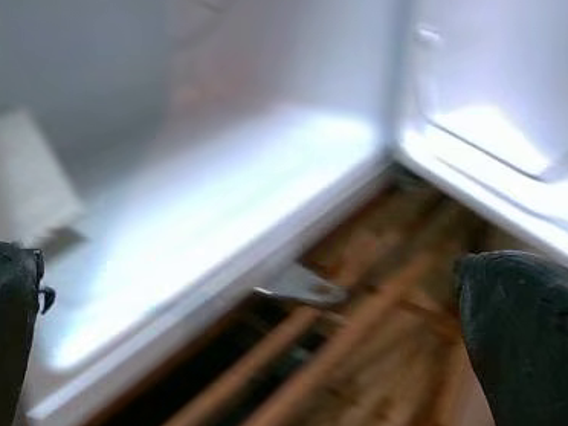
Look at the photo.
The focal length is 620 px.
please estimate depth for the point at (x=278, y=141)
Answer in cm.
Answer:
52 cm
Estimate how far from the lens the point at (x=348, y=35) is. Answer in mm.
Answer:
527 mm
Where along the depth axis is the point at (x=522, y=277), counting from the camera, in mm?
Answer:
88 mm
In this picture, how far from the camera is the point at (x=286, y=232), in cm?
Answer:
43 cm
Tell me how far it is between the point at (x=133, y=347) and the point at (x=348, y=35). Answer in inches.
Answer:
13 in
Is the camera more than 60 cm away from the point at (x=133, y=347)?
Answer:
No
